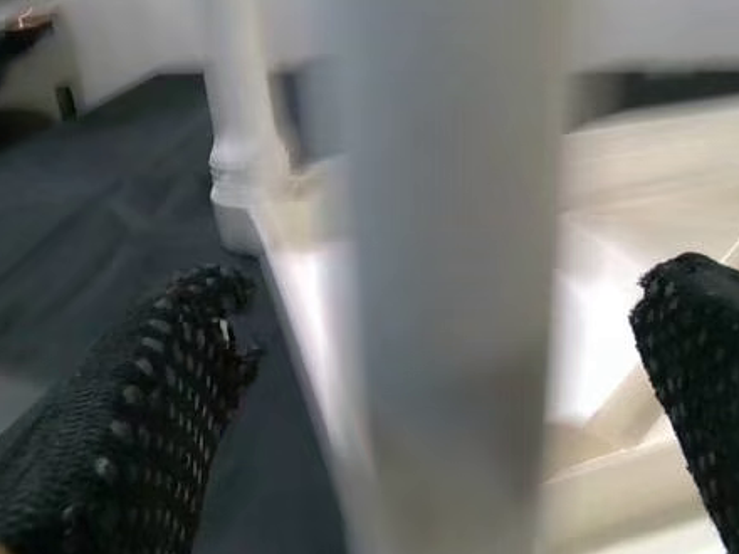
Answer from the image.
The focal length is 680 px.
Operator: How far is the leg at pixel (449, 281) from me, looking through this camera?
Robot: 0.081m
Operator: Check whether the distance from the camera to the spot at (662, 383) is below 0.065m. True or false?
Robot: false
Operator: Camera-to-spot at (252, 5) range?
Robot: 0.353m
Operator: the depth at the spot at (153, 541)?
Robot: 0.067m
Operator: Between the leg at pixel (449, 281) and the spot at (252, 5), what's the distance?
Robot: 0.315m
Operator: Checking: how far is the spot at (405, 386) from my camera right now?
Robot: 0.091m
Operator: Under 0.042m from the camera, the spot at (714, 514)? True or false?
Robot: false
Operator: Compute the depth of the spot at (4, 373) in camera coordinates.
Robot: 0.358m
